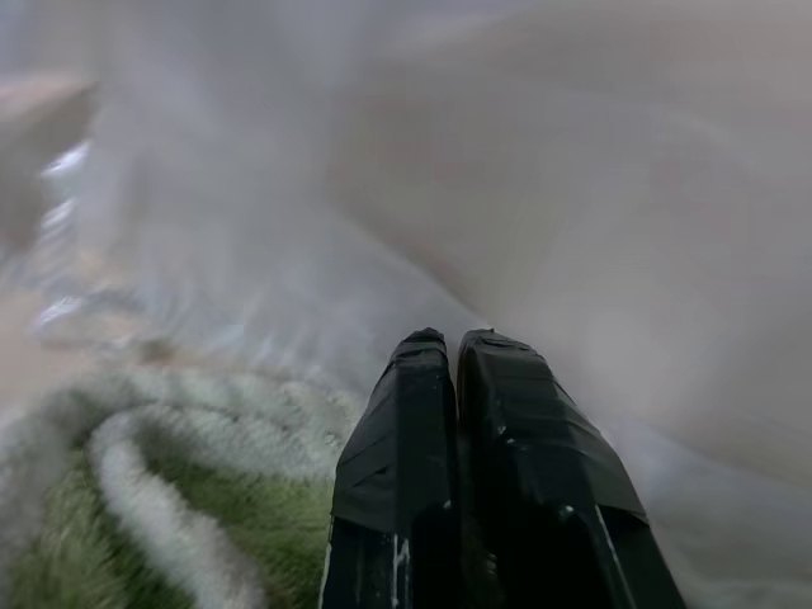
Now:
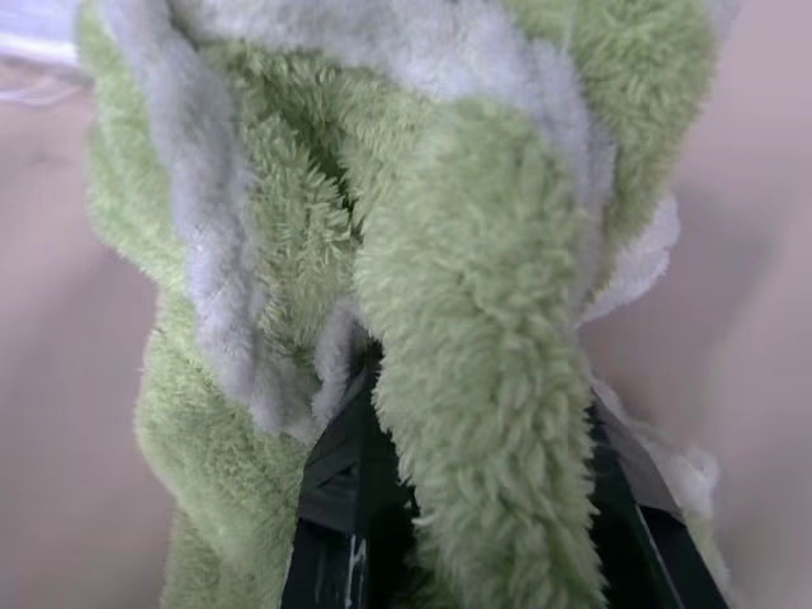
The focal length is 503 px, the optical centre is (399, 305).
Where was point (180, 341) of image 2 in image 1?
moved
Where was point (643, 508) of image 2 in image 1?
on the gripper
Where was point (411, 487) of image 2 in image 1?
moved
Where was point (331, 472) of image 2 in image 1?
on the gripper
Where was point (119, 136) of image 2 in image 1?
moved
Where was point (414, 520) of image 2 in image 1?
moved
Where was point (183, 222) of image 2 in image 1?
moved
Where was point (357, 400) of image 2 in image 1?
on the gripper
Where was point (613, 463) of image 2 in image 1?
on the gripper
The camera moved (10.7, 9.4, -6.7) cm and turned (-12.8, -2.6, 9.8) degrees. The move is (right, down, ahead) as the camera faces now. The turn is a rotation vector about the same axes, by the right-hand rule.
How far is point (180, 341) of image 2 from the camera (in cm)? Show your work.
Match in image 1: it moved, so can't triangulate
Depth by eye ≈ 8.2 cm
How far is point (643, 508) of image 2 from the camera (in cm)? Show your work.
Match in image 1: it moves with the camera, so can't triangulate
Depth by eye ≈ 6.1 cm
